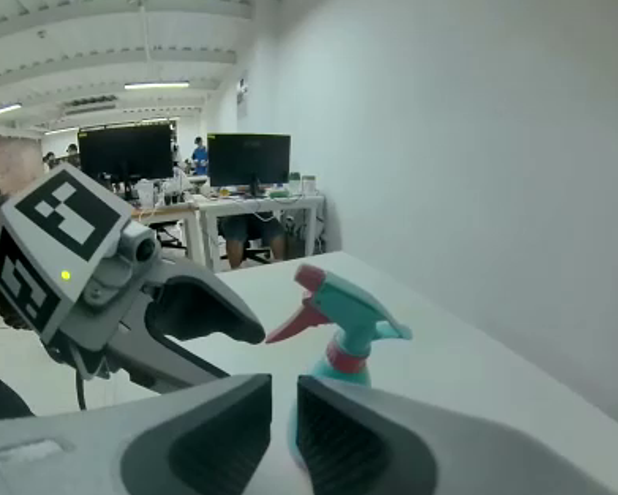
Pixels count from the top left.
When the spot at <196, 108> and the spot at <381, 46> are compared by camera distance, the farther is the spot at <196, 108>.
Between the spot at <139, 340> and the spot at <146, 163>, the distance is 154 cm.
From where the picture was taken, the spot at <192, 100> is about 419 cm away.
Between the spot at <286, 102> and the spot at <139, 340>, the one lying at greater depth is the spot at <286, 102>.
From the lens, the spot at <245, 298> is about 46 cm away.
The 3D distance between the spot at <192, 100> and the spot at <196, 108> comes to 22 cm.
